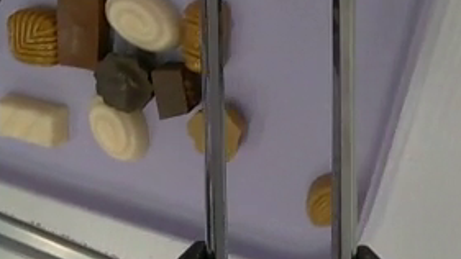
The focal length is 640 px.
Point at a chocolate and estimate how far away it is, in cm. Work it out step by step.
Location: (86, 28)
Edges: (58, 29), (107, 29)
Apparent size = 107 − 58 = 49 px
Physical size ≈ 2.4 cm
Distance = focal length × physical size ÷ apparent size = 640 × 2.4 ÷ 49 = 31.3 cm
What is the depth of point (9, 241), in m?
0.38
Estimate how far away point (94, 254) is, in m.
0.37
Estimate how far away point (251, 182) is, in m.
0.33
